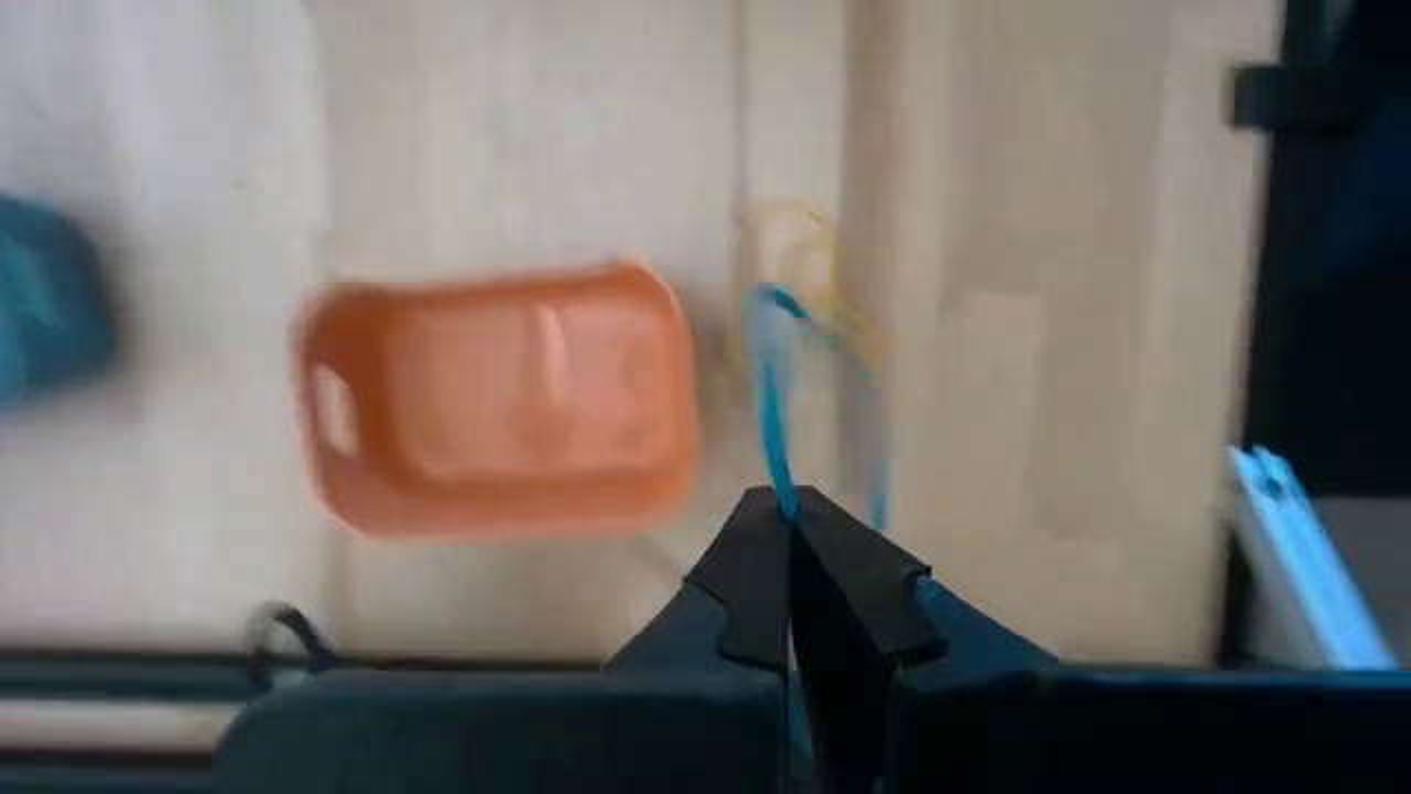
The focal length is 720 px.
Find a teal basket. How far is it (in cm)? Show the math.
Pixel: (56, 316)
Opposite edges: (58, 215), (58, 387)
Size in pixels = 387 - 215 = 172 px
True size ≈ 7.5 cm
Distance = focal length × true size / size in pixels = 720 × 7.5 / 172 = 31.4 cm
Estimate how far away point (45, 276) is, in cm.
29.7
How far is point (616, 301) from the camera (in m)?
0.327
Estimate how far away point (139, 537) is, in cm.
35.4
